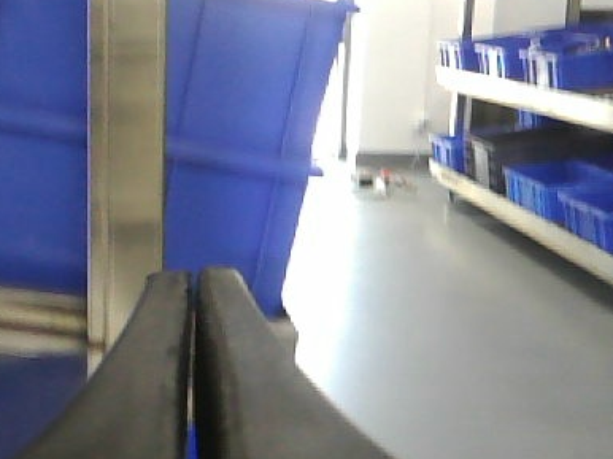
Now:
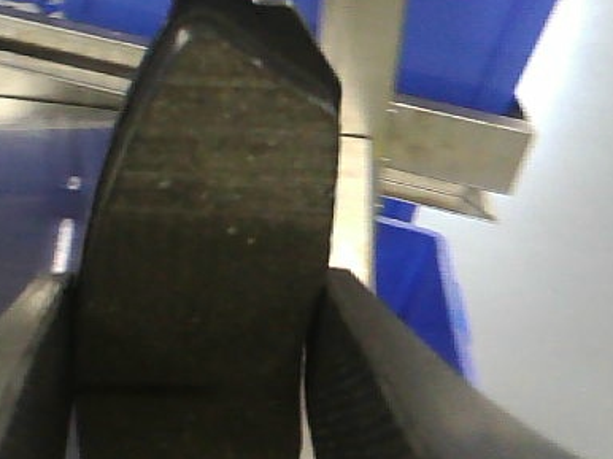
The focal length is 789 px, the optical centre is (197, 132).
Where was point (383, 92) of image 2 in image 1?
hidden
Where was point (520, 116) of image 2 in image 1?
[287, 322]
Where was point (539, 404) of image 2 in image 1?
out of view
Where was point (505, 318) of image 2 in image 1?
out of view
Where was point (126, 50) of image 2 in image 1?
out of view
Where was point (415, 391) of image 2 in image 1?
on the gripper
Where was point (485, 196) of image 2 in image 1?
hidden
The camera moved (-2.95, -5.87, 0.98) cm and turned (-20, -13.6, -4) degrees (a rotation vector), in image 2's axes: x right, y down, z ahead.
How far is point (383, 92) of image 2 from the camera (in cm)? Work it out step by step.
Same point in image 1: hidden, so can't triangulate
Depth by eye ≈ 65.0 cm
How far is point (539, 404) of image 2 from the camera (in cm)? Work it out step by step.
Same point in image 1: out of view, so can't triangulate
Depth by eye ≈ 141.0 cm
